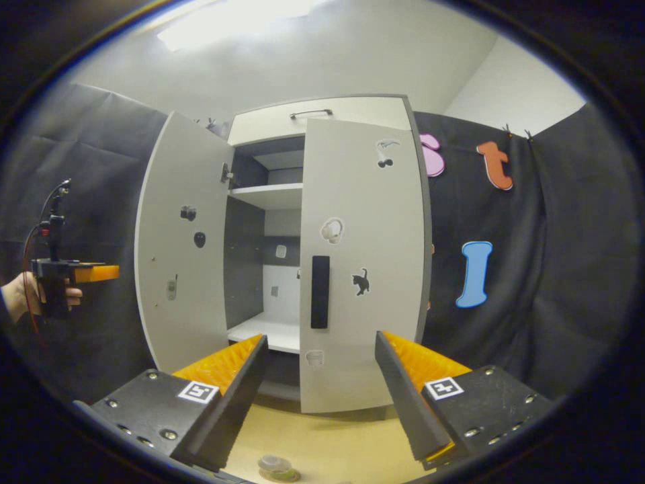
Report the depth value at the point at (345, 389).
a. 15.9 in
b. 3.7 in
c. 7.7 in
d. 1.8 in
a. 15.9 in

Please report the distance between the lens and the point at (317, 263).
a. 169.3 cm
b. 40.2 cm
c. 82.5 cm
b. 40.2 cm

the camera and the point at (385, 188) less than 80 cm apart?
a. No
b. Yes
b. Yes

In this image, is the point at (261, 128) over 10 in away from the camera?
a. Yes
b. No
a. Yes

